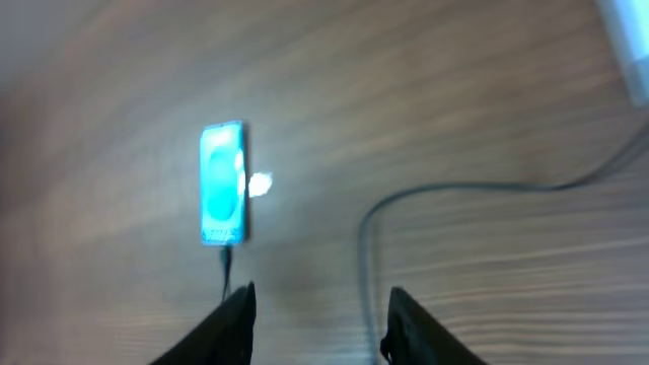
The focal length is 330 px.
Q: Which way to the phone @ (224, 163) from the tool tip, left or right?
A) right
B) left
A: B) left
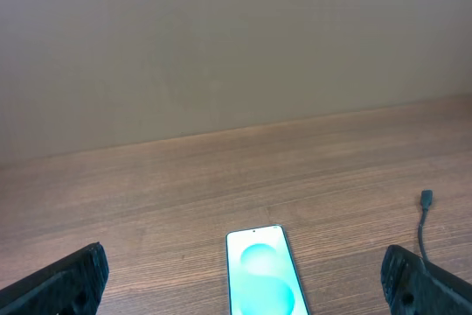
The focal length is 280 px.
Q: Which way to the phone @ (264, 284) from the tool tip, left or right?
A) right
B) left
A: A) right
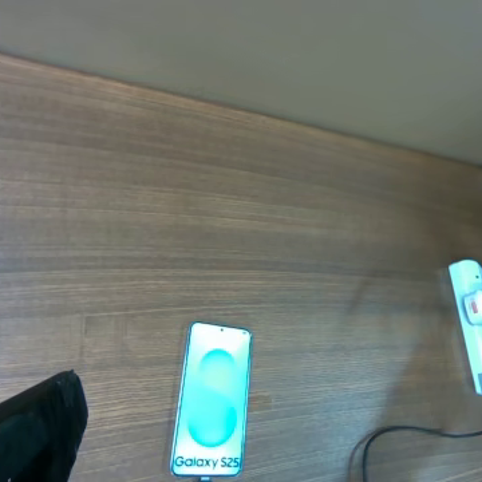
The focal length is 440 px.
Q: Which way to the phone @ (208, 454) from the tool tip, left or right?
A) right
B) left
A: B) left
